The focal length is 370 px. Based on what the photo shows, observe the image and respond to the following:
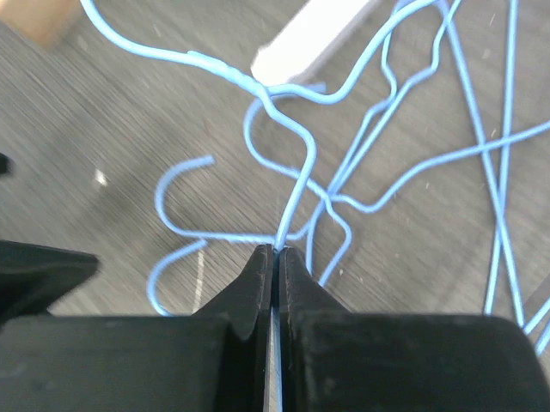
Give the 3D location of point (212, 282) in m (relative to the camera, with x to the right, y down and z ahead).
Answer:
(-0.043, 0.053, 0.258)

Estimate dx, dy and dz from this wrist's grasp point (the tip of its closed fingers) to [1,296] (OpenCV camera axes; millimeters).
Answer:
(-114, 18, 6)

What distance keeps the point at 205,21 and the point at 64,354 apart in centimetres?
30.4

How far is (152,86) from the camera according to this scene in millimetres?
293

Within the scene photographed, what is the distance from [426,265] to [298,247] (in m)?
0.08

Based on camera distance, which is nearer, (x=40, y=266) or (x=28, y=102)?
(x=40, y=266)

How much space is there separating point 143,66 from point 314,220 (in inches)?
7.27

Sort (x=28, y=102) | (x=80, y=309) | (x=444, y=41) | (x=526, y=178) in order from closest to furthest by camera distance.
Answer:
1. (x=526, y=178)
2. (x=444, y=41)
3. (x=80, y=309)
4. (x=28, y=102)

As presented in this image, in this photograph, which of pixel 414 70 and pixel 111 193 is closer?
pixel 414 70

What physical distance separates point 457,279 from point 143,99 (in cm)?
25.9

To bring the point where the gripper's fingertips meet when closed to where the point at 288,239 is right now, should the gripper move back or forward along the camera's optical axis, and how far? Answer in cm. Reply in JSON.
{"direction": "forward", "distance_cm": 10.0}

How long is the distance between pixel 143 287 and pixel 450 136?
23.4 cm

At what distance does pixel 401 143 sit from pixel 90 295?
0.25 meters

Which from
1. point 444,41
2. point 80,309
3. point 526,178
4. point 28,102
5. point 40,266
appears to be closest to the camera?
point 40,266

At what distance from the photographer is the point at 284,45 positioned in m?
0.25

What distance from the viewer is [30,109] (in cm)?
31.6

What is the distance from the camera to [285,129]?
262mm

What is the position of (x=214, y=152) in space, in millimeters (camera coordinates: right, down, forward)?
(-44, -39, 272)

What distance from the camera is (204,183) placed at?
270 mm

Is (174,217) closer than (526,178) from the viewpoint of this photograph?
No

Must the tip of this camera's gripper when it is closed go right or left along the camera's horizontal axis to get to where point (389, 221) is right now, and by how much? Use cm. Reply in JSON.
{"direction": "right", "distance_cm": 7.4}

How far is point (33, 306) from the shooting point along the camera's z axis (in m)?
0.18

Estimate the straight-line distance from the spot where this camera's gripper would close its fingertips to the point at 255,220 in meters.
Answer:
0.11

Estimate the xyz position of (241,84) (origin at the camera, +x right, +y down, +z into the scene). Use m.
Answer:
(-0.024, -0.089, 0.274)

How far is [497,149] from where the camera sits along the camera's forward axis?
0.23 m

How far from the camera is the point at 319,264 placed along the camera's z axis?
0.24 metres

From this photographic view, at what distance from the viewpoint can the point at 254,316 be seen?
7.8cm
